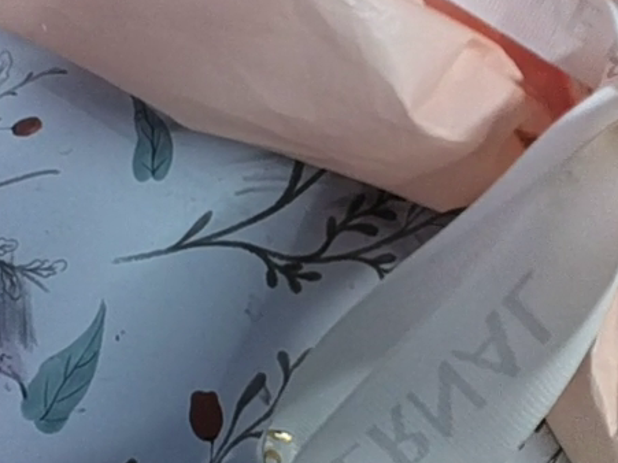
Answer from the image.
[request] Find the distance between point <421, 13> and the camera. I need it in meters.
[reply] 0.071 meters.
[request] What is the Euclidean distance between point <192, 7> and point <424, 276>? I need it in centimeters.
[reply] 5.6 centimeters.
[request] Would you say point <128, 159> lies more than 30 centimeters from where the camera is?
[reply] No.
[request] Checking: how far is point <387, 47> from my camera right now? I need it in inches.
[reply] 2.7 inches.
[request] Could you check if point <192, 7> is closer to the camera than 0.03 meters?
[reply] No.
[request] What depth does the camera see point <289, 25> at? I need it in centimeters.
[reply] 6.9 centimeters.
